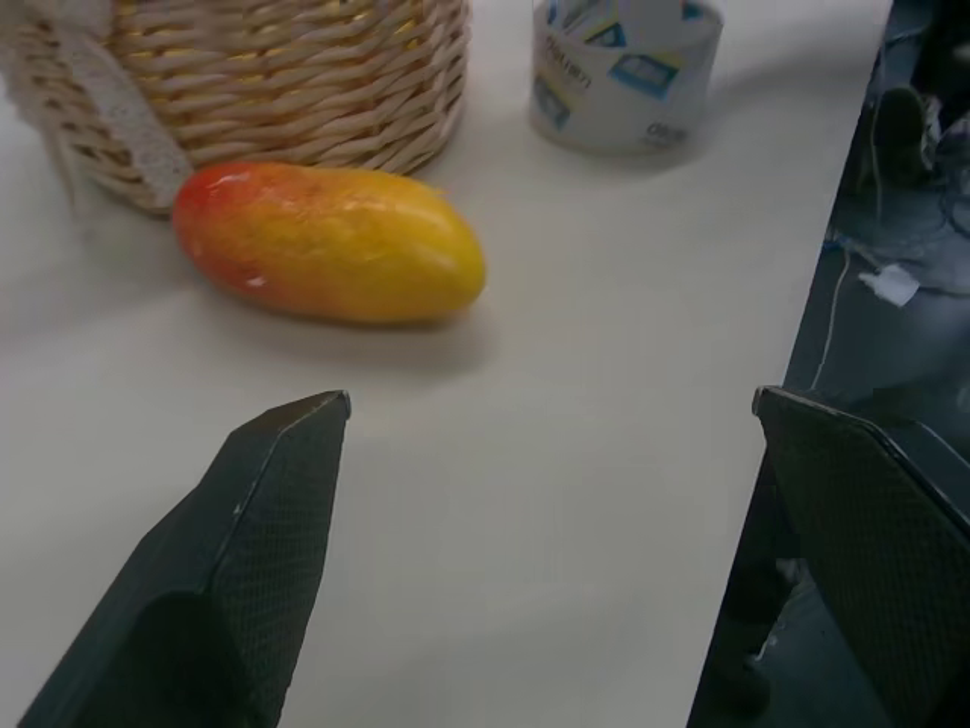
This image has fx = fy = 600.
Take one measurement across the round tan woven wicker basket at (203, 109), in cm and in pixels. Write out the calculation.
Real size ≈ 17.7 cm
Edge pixels: (17, 109), (459, 109)
Size in pixels = 459 - 17 = 442 px
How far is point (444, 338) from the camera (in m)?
0.21
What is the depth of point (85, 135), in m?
0.22
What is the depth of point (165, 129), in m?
0.21
